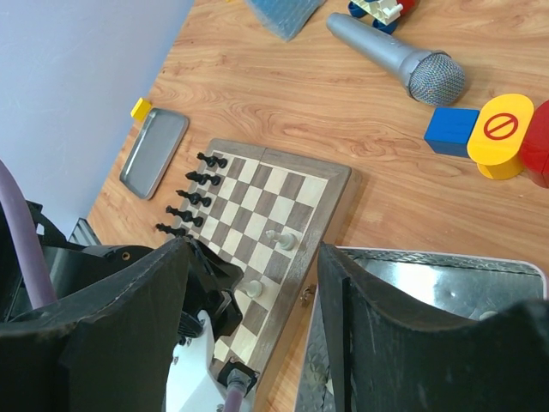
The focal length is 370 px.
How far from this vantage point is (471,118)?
0.313m

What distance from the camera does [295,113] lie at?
517 millimetres

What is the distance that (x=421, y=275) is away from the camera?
12.86 inches

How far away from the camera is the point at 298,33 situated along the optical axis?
0.573m

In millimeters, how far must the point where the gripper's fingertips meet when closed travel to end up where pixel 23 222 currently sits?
98

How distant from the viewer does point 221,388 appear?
0.790ft

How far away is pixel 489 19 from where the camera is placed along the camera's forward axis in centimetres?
36.8

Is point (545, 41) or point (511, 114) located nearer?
point (511, 114)

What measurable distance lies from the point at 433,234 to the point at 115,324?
0.312 m

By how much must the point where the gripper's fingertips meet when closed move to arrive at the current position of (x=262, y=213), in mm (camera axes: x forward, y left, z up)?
(307, 6, 8)

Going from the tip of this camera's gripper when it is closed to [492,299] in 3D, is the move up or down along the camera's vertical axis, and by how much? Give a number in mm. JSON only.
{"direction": "down", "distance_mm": 54}

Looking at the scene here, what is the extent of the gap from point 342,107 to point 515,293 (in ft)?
0.916

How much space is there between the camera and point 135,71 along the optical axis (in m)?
0.909

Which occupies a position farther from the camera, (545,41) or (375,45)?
(375,45)

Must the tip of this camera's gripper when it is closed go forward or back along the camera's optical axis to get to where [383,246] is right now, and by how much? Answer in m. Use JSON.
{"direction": "forward", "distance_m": 0.213}

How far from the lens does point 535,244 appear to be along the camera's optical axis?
0.281 metres

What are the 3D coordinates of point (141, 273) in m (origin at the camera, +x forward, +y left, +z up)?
(0.104, 0.038, -0.019)

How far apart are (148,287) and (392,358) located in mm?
66

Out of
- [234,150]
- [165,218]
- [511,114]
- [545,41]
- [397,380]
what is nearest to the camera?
[397,380]

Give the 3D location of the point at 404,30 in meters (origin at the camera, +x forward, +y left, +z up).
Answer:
(0.435, -0.153, 0.208)

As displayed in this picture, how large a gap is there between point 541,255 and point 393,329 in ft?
0.913

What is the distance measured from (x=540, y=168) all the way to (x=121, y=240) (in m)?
0.711

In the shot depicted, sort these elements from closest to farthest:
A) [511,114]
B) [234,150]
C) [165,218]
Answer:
[511,114], [234,150], [165,218]

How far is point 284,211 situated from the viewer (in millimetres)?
433

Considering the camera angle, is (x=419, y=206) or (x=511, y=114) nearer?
(x=511, y=114)

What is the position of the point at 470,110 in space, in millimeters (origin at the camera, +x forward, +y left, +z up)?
(317, -168, 82)

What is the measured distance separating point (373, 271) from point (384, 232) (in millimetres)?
41
